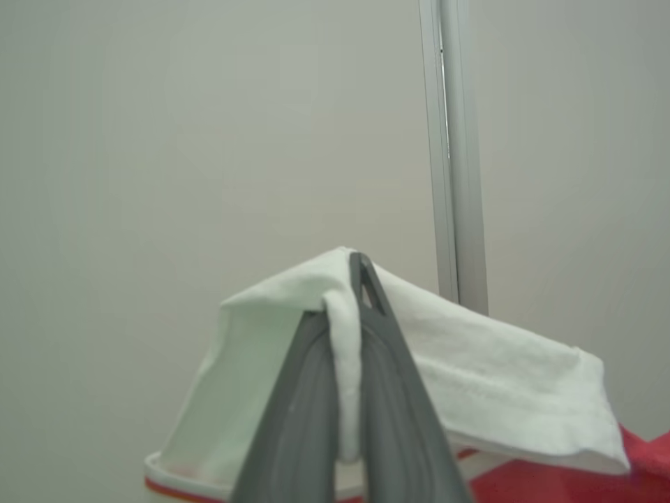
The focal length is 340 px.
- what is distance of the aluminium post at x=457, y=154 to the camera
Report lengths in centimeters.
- 45.4 cm
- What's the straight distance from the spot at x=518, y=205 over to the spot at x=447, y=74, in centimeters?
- 20.9 cm
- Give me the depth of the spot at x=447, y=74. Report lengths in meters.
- 0.448 m
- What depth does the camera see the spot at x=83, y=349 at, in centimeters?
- 39.5 cm
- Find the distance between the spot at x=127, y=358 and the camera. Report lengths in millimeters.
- 401 mm
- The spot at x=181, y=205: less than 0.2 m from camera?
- no
